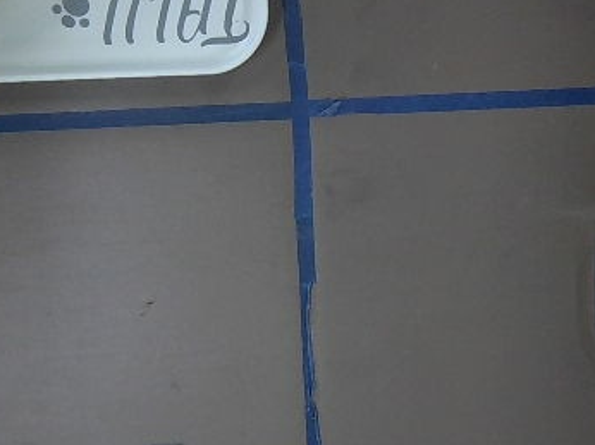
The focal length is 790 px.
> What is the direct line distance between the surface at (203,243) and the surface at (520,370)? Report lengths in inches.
8 in
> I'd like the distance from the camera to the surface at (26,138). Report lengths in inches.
18 in
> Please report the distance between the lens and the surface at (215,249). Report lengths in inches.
19 in
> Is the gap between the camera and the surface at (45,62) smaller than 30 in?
Yes
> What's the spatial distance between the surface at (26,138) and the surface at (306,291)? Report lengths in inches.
7 in
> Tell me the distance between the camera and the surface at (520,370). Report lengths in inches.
19 in
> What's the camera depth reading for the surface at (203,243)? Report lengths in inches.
19 in
